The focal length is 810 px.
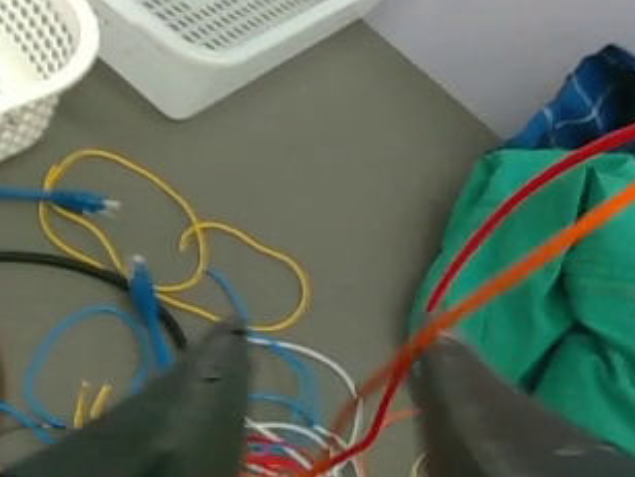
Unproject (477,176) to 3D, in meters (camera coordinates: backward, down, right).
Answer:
(-0.614, -0.047, 0.122)

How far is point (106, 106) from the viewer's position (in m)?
0.606

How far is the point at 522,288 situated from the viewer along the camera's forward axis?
1.729ft

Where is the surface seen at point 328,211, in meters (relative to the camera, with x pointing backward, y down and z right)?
(-0.619, -0.021, 0.009)

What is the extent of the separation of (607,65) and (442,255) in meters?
0.213

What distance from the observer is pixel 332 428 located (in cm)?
51.2

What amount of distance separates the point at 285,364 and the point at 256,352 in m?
0.021

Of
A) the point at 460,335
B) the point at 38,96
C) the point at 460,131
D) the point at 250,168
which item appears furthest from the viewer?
the point at 460,131

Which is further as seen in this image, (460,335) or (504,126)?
(504,126)

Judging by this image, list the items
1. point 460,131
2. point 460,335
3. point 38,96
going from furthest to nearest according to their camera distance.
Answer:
point 460,131 → point 460,335 → point 38,96

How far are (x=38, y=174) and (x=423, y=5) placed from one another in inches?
16.55

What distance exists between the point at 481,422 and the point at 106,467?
42mm

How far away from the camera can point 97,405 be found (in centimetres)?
46.8

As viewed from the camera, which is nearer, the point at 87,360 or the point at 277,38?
the point at 87,360

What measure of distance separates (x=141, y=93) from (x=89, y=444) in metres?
0.565

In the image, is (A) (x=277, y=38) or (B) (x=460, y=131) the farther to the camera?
(B) (x=460, y=131)

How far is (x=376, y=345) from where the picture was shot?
1.840ft

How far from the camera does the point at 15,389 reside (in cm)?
46.0

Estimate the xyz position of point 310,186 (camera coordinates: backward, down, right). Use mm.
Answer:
(-628, -40, -5)

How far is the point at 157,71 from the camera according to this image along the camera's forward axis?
57.4 centimetres

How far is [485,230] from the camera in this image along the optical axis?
1.834 feet

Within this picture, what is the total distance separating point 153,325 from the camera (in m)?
0.502

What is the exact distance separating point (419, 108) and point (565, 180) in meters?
0.231
